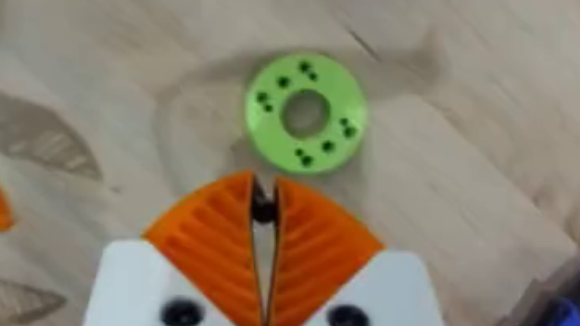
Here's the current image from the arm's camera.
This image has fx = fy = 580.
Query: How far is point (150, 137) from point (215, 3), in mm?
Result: 113 mm
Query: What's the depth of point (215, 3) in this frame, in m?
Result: 0.426 m
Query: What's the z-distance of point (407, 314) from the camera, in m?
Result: 0.136 m
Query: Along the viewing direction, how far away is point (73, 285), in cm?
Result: 45.4 cm
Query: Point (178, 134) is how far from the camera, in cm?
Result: 44.0 cm
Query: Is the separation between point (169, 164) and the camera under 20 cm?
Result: no
